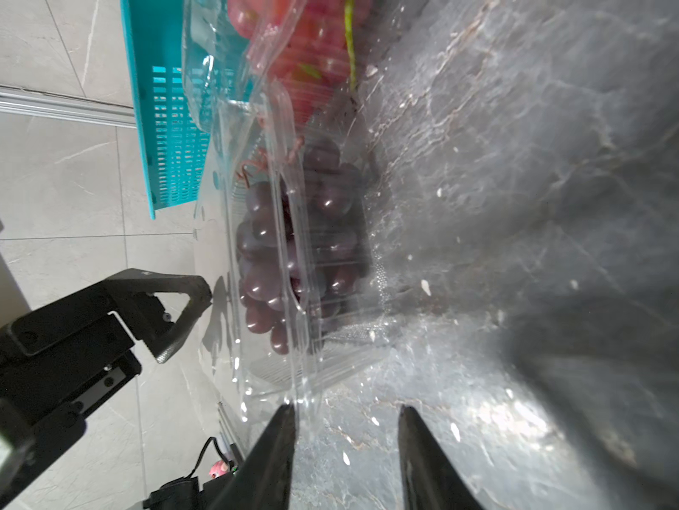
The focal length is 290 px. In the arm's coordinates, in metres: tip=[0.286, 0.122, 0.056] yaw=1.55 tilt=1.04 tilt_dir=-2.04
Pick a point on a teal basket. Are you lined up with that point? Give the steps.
Teal basket: at (174, 144)
Where the gripper would land, going straight down: (447, 378)
Error right in the image ≈ -0.284 m
Error up in the image ≈ 0.140 m
Image right, in the arm's axes = (cos(yaw), sin(yaw)) = (cos(1.55), sin(1.55)) = (0.021, 1.000)
Image up, in the arm's axes = (-sin(yaw), cos(yaw)) = (-1.000, 0.021)
Move = error right · image right + error up · image up = -0.284 · (0.021, 1.000) + 0.140 · (-1.000, 0.021) = (-0.146, -0.281) m
Goal = tip + move = (0.286, 0.122) + (-0.146, -0.281) = (0.140, -0.159) m
Length of the move = √((-0.146)² + (-0.281)²) = 0.317 m
Lined up (within 0.02 m)? 0.317 ≥ 0.02, so no
